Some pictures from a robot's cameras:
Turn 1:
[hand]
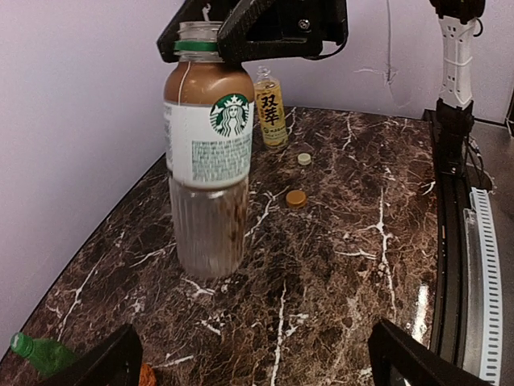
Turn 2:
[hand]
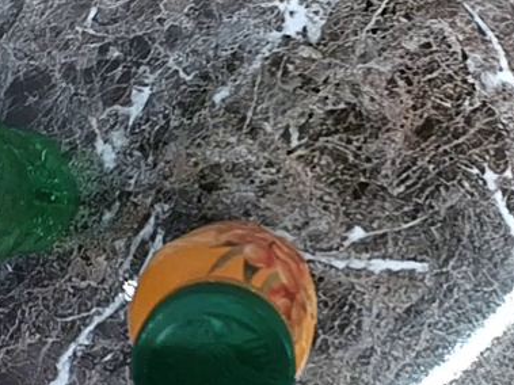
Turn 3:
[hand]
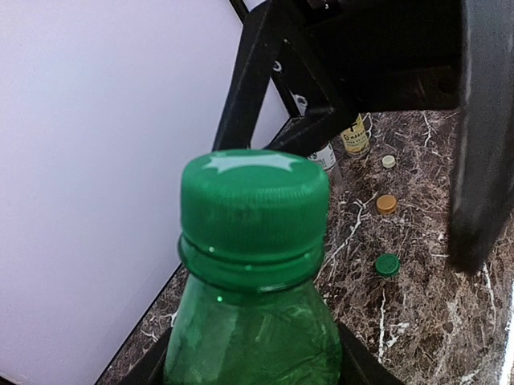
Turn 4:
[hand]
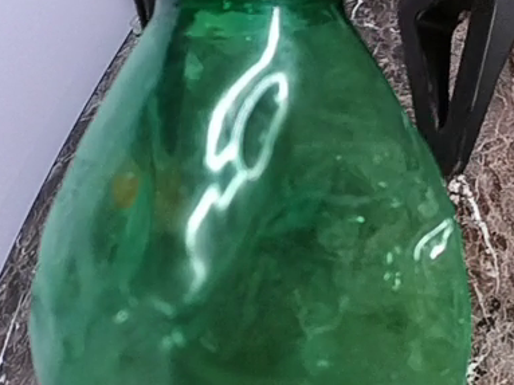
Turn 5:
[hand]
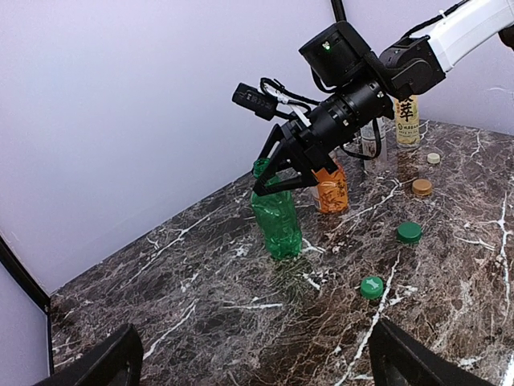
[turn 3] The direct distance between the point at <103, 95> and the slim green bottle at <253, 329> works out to 619 mm.
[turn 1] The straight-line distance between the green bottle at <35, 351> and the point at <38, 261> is 310 mm.
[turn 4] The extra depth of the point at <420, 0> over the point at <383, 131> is 87 mm.
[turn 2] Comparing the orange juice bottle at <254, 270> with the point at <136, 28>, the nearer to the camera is the orange juice bottle at <254, 270>.
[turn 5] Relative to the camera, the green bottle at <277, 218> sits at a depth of 380 mm.
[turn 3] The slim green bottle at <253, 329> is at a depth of 54 mm.
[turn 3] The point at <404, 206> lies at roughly 462 mm from the camera.
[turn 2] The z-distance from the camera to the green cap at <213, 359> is 101 mm.
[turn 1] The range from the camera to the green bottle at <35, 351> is 240 mm.
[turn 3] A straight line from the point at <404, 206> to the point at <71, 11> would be 811 mm long.
